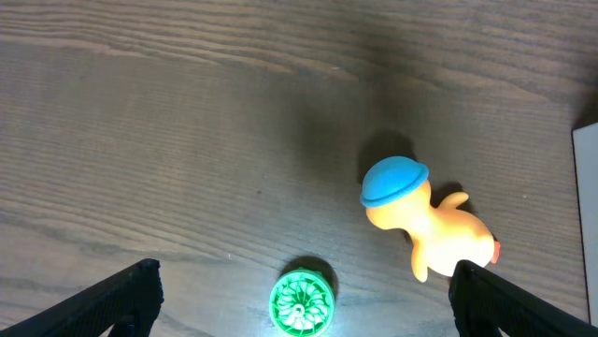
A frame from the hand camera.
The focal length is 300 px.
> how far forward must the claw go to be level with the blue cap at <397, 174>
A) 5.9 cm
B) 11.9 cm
B
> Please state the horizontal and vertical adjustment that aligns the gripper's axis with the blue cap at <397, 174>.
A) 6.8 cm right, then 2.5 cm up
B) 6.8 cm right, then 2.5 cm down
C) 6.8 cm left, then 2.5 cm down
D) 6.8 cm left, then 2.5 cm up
B
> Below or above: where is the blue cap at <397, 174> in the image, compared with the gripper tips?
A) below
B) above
B
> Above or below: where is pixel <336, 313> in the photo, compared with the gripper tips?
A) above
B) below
B
